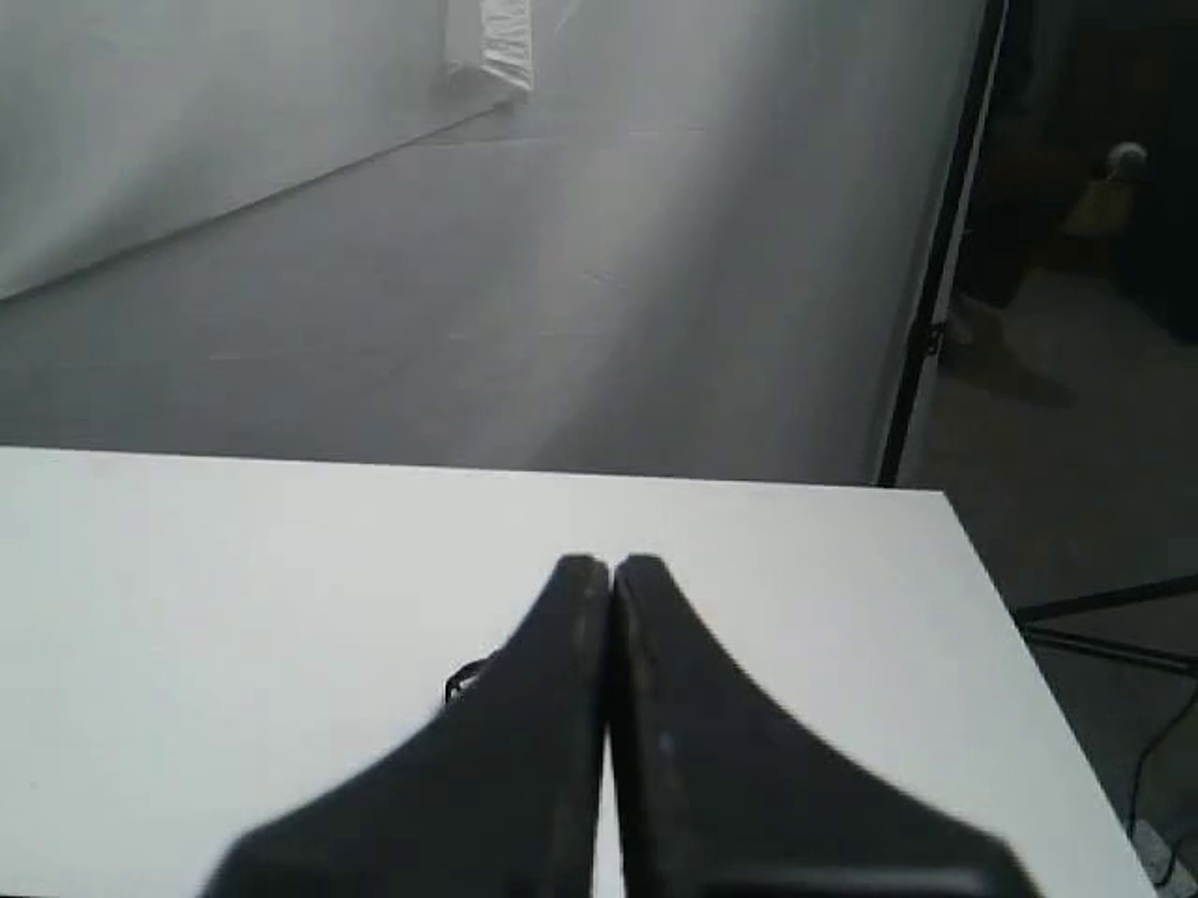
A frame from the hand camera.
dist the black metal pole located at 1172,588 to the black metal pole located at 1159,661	5.5in
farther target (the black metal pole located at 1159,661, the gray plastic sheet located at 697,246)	The black metal pole
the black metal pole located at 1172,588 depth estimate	49.5in
